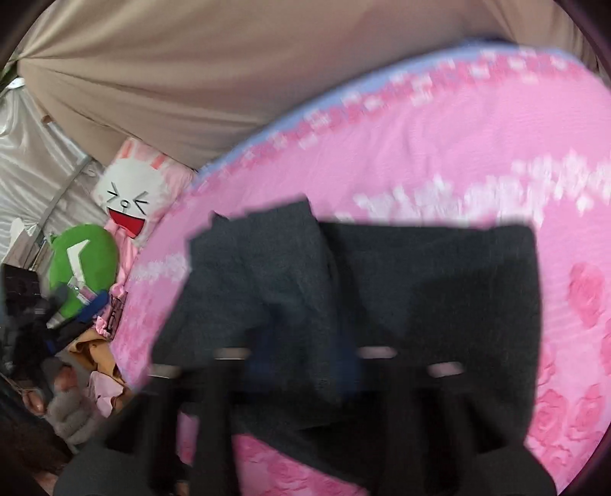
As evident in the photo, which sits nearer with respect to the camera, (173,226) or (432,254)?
(432,254)

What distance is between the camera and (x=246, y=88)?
39.4 cm

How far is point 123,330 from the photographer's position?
1.305 ft

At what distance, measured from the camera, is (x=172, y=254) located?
41.0 centimetres

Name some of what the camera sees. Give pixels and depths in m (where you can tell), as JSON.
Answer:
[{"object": "pants", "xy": [420, 286], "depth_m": 0.119}, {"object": "bed", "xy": [420, 153], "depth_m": 0.174}, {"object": "green plush", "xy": [84, 260]}, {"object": "white rabbit pillow", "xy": [130, 195], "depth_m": 0.638}]

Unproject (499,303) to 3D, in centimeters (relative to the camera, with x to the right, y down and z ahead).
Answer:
(9.8, 2.6, 8.6)

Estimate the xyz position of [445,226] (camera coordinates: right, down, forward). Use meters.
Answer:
(0.087, -0.015, 0.127)

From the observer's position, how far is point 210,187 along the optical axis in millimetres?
510

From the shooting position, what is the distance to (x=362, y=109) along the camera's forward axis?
0.290 metres

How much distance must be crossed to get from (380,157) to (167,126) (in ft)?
2.067

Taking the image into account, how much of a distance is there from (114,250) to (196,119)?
546 millimetres

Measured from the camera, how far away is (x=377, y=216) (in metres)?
0.164

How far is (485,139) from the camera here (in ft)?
0.446

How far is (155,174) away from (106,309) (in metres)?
0.471

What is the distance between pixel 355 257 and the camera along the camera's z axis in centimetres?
15.6

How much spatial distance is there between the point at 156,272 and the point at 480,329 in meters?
0.517

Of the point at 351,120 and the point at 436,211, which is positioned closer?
the point at 436,211

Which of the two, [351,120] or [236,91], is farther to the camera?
[236,91]
